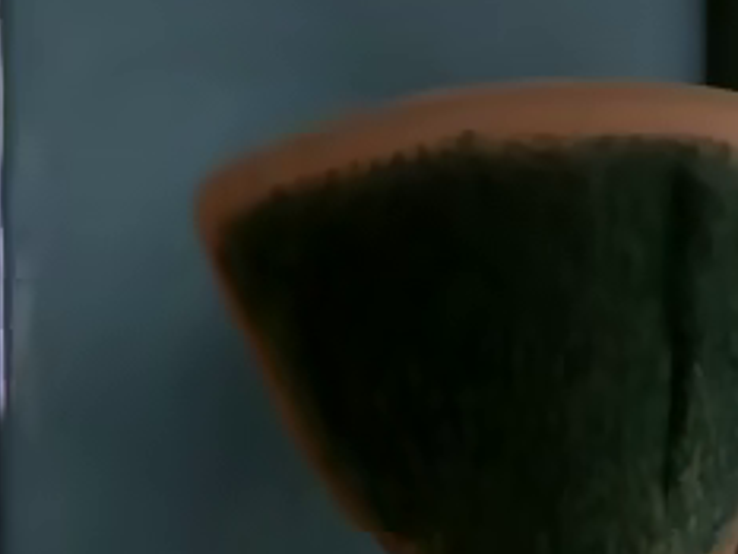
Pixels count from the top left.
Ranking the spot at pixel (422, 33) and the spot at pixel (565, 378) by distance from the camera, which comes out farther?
spot at pixel (422, 33)
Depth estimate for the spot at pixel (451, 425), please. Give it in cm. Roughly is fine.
8
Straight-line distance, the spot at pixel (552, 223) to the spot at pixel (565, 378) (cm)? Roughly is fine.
1
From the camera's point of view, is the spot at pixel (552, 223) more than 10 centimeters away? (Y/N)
N
